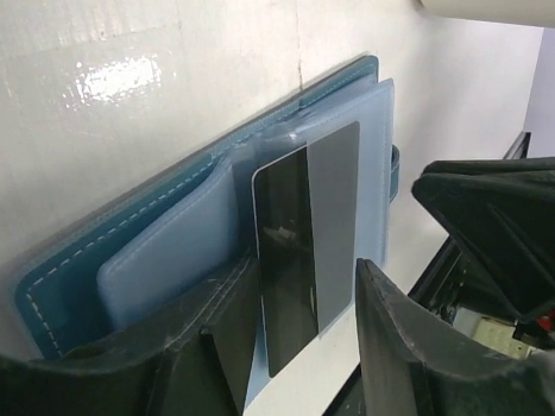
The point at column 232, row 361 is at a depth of 11.0 centimetres.
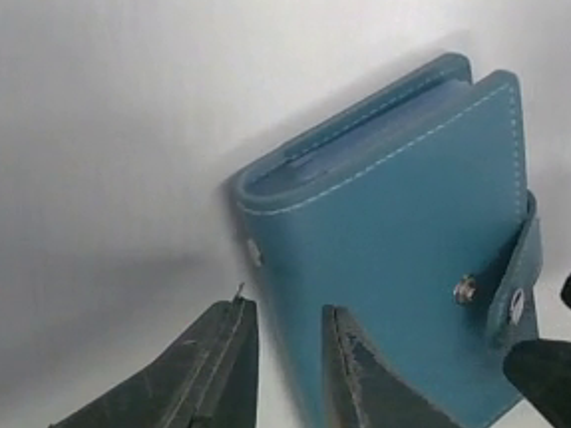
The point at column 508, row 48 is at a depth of 21.2 centimetres.
